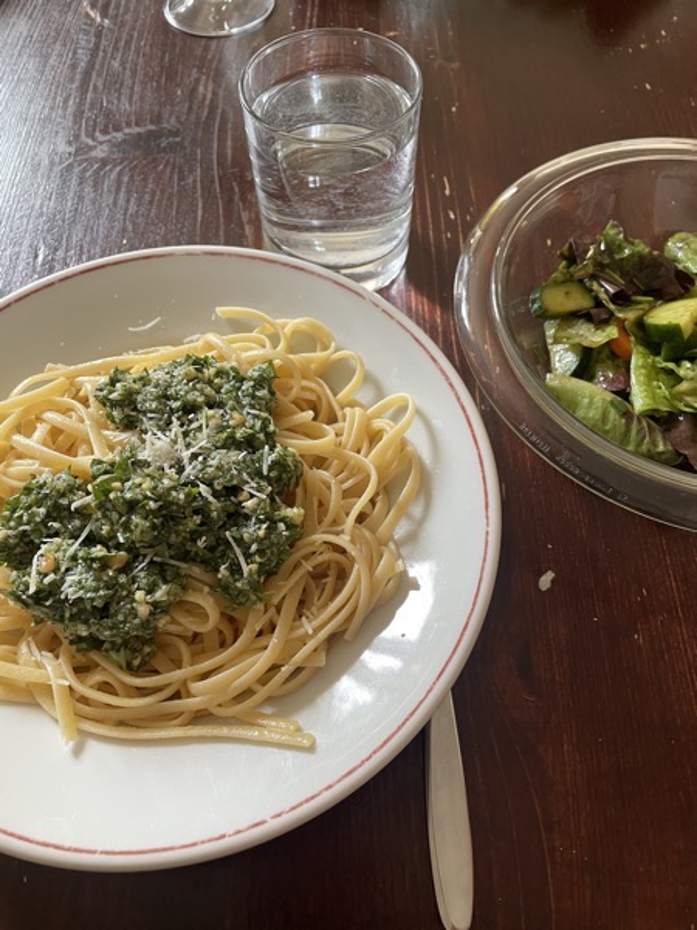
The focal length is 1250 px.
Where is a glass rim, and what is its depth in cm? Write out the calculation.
Location: (338, 34)
Opposite edges: (239, 84), (422, 79)
Size in the image = √((422 − 239)² + (84 − 79)²) = 183 px
True size ≈ 7.9 cm
Distance from the camera = focal length × true size ÷ size in the image = 1250 × 7.9 ÷ 183 = 54.0 cm
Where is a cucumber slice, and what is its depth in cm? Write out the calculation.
Location: (561, 299)
Opposite edges: (530, 303), (592, 295)
Size in the image = √((592 − 530)² + (303 − 295)²) = 63 px
True size ≈ 2.7 cm
Distance from the camera = focal length × true size ÷ size in the image = 1250 × 2.7 ÷ 63 = 53.6 cm
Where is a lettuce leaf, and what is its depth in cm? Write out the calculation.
Location: (612, 419)
Opposite edges: (547, 375), (679, 461)
Size in the image = √((679 − 547)² + (461 − 375)²) = 158 px
True size ≈ 6.3 cm
Distance from the camera = focal length × true size ÷ size in the image = 1250 × 6.3 ÷ 158 = 49.8 cm
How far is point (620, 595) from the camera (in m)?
0.49
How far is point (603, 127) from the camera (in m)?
0.64
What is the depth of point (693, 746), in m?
0.46
